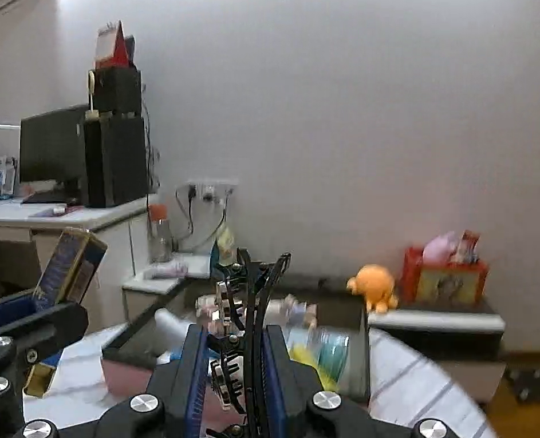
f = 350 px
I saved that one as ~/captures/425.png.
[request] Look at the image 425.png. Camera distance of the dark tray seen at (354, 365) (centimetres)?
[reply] 37.0
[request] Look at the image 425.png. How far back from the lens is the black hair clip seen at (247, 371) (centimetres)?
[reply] 9.7
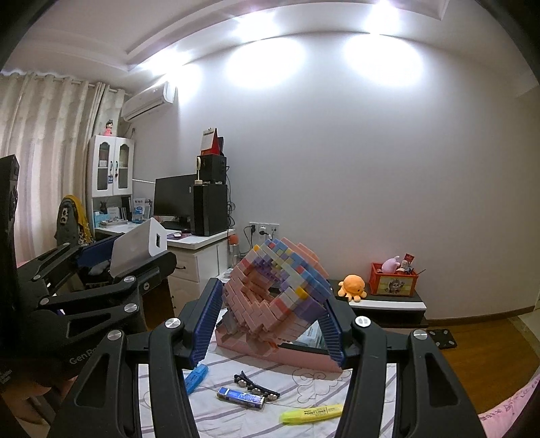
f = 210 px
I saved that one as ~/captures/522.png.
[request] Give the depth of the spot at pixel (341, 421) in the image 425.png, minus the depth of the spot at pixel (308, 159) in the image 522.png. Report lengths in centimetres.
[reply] -135.0
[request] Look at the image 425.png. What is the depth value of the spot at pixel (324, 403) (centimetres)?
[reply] 7.2
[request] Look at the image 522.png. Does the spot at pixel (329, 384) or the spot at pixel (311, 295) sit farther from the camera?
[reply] spot at pixel (329, 384)
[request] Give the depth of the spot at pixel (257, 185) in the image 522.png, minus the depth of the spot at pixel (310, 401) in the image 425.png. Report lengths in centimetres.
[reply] 150.3
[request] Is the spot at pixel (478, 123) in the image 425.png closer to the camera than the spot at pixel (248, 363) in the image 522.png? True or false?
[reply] False
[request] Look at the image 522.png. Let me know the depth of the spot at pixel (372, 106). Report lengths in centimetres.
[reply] 118.2
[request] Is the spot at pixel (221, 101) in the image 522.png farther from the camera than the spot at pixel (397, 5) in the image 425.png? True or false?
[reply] True
